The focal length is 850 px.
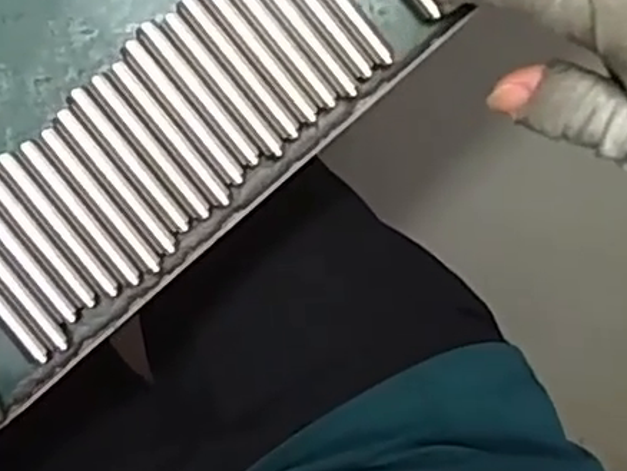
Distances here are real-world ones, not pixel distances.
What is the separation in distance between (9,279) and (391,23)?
15.4cm

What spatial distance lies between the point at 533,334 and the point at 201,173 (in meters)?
0.981

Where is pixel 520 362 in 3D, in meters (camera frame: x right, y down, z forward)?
(0.120, 0.074, 0.509)

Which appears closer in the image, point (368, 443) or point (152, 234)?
point (152, 234)

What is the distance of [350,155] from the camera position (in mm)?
1119

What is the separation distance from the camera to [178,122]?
27.7 cm

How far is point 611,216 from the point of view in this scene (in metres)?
1.133

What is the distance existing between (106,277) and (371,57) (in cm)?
11.3

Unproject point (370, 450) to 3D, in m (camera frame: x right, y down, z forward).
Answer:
(0.028, 0.106, 0.428)

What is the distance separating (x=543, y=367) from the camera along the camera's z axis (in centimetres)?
120.0

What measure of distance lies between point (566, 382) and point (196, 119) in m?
1.024

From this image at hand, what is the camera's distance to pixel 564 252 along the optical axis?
1151mm

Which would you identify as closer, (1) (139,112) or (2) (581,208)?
(1) (139,112)

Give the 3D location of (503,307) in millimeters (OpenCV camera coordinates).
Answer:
(256, 97, 1180)

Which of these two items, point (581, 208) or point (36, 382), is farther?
point (581, 208)

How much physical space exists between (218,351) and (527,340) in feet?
2.678

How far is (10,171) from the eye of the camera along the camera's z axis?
271mm

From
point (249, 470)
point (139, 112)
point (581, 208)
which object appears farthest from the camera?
point (581, 208)

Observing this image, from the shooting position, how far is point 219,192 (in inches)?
10.96

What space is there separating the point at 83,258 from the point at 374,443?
210 mm

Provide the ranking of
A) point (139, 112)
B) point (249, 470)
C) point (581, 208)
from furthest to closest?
point (581, 208), point (249, 470), point (139, 112)

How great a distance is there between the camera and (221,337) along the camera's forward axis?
451mm

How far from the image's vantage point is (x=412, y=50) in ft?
0.950
